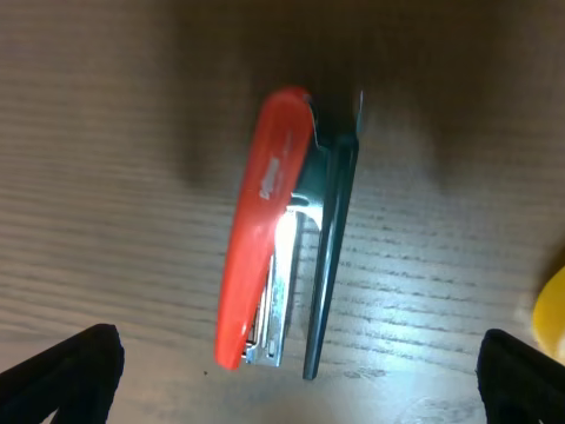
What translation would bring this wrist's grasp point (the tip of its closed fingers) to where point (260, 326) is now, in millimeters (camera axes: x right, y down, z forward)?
(-11, 13, 63)

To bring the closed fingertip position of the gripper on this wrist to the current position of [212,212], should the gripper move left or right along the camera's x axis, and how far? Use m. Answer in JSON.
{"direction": "left", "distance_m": 0.029}

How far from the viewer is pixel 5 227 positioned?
0.164 metres

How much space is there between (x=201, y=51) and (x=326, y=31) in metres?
0.041

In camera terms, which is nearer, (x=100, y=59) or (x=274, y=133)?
(x=274, y=133)

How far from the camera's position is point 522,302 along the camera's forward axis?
137 mm

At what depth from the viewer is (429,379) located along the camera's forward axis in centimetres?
15.6

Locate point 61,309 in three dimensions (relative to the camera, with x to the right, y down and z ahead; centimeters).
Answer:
(-9.9, 4.4, 17.5)

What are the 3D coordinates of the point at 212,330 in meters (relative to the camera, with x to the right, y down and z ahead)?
(-0.030, 0.051, 0.165)

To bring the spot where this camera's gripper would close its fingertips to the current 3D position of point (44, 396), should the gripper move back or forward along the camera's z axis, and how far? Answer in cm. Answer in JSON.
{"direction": "back", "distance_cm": 2.3}

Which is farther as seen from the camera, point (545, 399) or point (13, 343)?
point (13, 343)

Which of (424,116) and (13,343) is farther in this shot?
(13,343)

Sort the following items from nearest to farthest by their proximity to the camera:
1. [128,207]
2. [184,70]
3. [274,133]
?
[274,133] < [184,70] < [128,207]

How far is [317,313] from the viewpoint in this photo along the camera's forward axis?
0.140m

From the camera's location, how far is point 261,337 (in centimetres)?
16.0

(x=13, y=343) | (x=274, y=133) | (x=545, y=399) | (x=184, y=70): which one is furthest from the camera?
(x=13, y=343)

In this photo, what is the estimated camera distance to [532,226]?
12.8 cm

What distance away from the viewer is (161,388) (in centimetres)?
18.1

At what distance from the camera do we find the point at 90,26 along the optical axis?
0.426 ft

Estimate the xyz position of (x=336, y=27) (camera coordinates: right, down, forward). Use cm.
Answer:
(1.7, -5.7, 11.7)

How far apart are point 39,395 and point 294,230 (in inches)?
3.57

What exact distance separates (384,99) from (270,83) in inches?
1.48

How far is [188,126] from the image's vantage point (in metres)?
0.136

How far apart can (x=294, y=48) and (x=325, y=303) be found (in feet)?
0.285

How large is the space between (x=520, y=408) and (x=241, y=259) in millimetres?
80

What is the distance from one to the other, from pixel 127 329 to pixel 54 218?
0.057 metres

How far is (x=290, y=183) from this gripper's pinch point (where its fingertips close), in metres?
0.046
